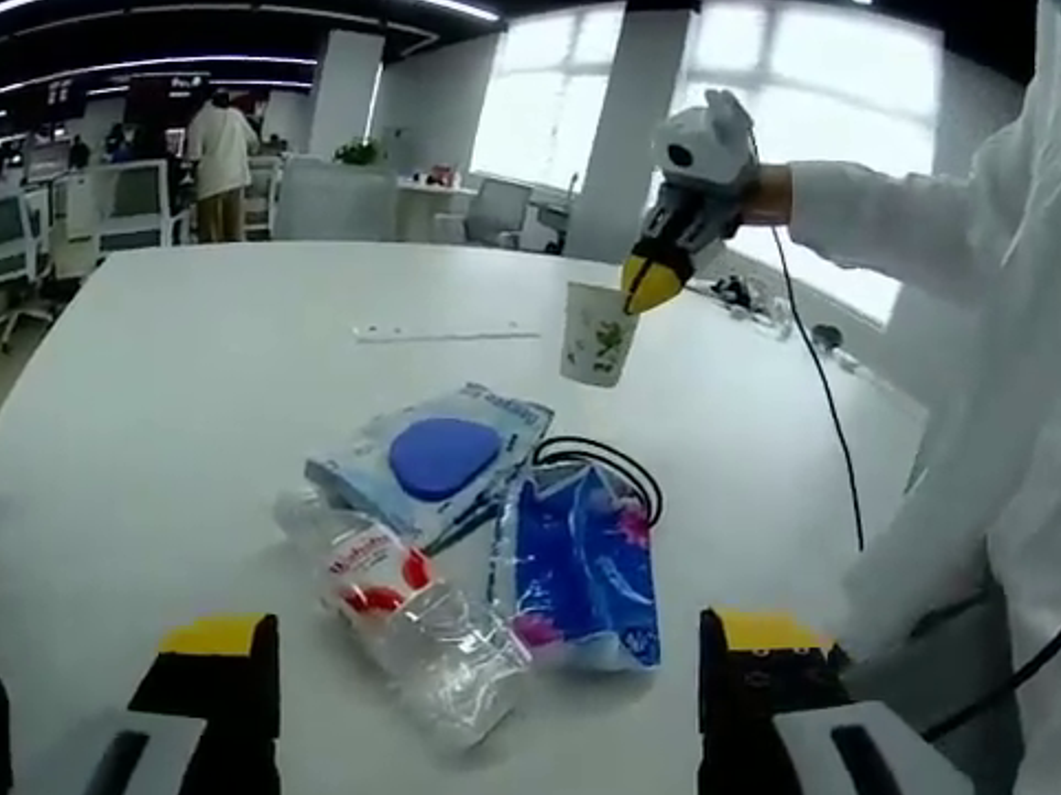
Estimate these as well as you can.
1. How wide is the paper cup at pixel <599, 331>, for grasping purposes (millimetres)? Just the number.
57
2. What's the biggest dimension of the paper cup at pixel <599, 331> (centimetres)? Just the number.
8.0
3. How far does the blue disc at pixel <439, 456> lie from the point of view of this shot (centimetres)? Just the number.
36.5
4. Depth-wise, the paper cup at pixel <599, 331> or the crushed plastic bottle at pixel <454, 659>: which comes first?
crushed plastic bottle
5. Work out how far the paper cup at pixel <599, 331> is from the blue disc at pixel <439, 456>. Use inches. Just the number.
6.4
